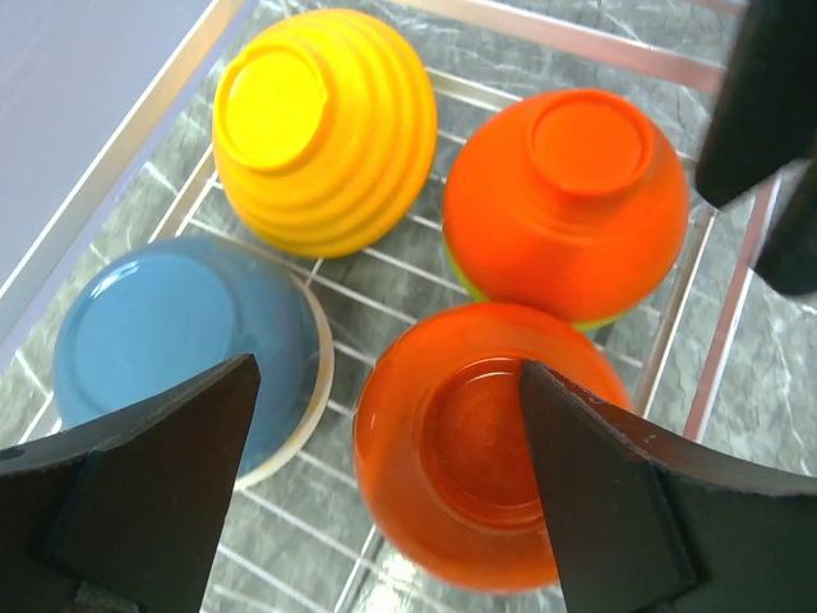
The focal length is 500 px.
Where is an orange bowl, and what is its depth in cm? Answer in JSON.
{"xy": [443, 466], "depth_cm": 15.4}
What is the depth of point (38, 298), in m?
0.319
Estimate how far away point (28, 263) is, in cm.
20.8
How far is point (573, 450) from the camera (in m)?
0.103
